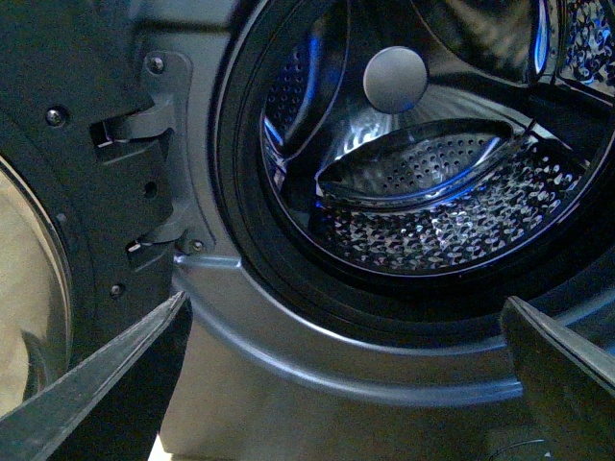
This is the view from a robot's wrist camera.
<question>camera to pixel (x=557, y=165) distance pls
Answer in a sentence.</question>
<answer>Pixel (x=557, y=165) sits 0.614m from the camera.</answer>
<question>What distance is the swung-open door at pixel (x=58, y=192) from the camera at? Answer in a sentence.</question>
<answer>From the viewpoint of this photo, the swung-open door at pixel (x=58, y=192) is 0.203m away.</answer>
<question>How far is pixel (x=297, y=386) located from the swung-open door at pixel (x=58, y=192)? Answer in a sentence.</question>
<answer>The vector from pixel (x=297, y=386) to the swung-open door at pixel (x=58, y=192) has a length of 0.304m.</answer>
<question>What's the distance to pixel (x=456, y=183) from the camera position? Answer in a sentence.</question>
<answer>The distance from the camera to pixel (x=456, y=183) comes out to 0.759m.</answer>
